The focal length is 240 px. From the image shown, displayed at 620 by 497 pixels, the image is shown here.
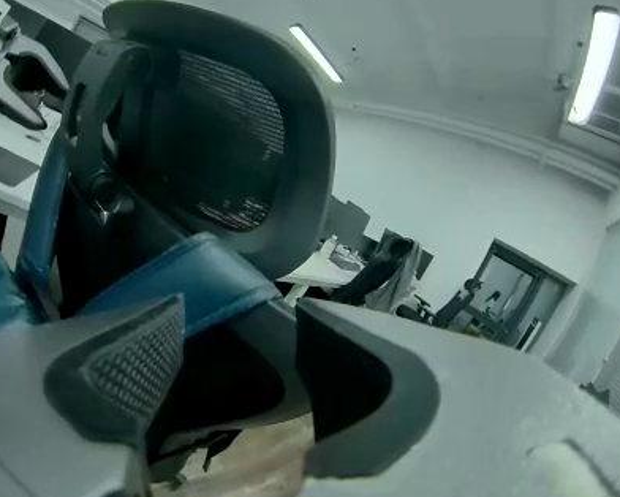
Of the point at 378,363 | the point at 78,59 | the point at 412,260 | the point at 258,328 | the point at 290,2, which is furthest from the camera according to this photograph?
the point at 290,2

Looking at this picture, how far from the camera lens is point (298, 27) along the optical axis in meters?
1.959

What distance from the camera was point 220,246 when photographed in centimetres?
15.7

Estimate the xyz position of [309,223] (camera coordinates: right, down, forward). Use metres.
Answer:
(0.000, -0.018, 0.178)

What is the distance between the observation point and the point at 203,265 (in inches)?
5.74

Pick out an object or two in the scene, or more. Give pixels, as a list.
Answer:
- chair [223, 135]

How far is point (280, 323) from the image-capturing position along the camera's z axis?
161mm

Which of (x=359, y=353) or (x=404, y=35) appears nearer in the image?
(x=359, y=353)

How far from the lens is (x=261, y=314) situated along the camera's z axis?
0.158m

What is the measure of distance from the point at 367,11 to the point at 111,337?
324.2 centimetres

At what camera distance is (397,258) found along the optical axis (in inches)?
58.29

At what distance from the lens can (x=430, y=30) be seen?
6.084 feet

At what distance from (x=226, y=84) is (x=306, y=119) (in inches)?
2.34

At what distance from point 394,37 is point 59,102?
325.8cm

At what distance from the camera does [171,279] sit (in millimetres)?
141

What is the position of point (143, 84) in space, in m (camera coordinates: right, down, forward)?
(-0.118, -0.117, 0.117)

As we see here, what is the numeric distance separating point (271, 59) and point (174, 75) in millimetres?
79

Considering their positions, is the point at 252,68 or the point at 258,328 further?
the point at 258,328
